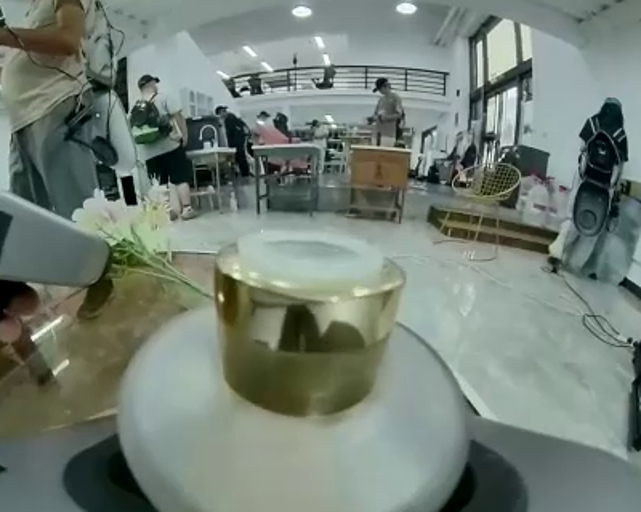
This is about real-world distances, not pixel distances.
Distance (the spot at pixel x=286, y=226, the spot at pixel x=231, y=228) ... 0.52m.
camera proximity the spot at pixel x=492, y=338 vs the spot at pixel x=286, y=226 ... The spot at pixel x=492, y=338.
the spot at pixel x=231, y=228 depth from viewpoint ... 2.21m.
depth reading for the spot at pixel x=465, y=292 ... 1.22m.
